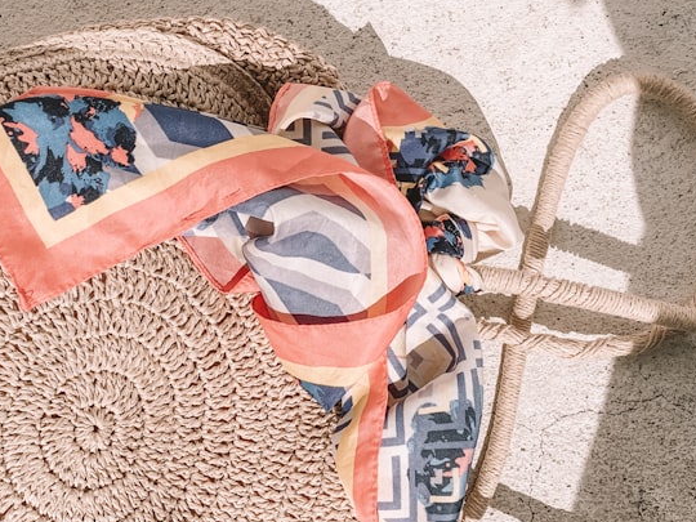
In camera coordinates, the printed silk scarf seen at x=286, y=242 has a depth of sixty-one centimetres.
